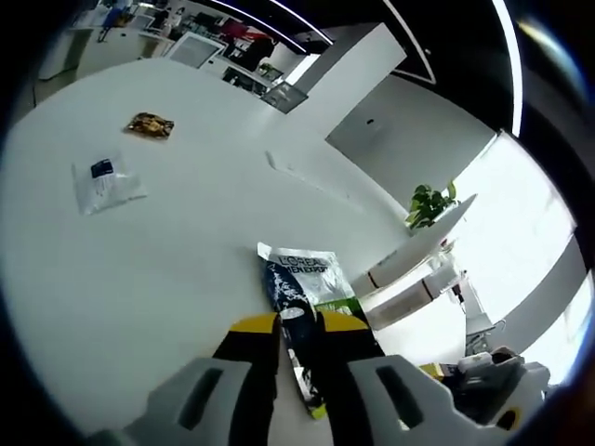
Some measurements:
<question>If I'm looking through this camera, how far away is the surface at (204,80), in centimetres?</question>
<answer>44.9</answer>
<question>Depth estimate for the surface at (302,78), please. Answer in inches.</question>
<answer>93.8</answer>
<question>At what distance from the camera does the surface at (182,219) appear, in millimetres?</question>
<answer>140</answer>
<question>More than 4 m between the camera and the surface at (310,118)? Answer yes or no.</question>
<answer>no</answer>
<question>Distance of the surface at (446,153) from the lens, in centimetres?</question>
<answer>198.5</answer>
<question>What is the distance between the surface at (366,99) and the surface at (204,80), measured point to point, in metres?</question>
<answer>3.630</answer>
